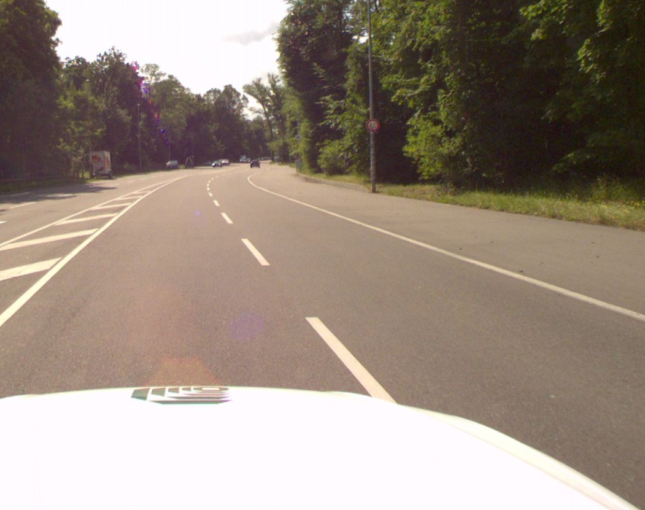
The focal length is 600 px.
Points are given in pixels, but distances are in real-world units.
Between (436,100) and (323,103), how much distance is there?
888 inches

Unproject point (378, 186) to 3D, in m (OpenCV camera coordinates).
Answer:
(2.54, -3.51, 31.67)

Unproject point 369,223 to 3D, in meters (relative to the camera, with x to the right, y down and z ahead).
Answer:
(0.95, -0.77, 14.84)

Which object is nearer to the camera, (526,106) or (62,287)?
(62,287)

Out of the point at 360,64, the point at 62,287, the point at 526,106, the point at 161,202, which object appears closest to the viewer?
the point at 62,287

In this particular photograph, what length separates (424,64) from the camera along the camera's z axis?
2890cm

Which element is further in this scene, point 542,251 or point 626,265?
point 542,251

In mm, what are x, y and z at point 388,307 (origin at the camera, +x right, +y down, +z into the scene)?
(591, 499, 6611)

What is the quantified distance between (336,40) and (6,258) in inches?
1633

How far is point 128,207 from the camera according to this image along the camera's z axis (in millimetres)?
19322

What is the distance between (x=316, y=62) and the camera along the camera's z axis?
152 ft

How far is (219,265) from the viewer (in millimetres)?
8754

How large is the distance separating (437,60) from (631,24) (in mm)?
8669

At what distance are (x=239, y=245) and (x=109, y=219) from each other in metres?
6.02

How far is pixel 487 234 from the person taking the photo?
13.1m

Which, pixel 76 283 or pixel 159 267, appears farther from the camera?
pixel 159 267

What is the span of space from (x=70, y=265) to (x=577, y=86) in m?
18.5

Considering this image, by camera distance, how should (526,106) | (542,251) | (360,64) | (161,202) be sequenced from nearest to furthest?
(542,251) → (161,202) → (526,106) → (360,64)

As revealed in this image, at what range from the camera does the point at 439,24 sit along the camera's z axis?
27.0 metres

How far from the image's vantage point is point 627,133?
804 inches

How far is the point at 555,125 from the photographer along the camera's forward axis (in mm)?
26579

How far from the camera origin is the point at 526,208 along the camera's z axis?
1813 cm

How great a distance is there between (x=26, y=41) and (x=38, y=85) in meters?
3.11
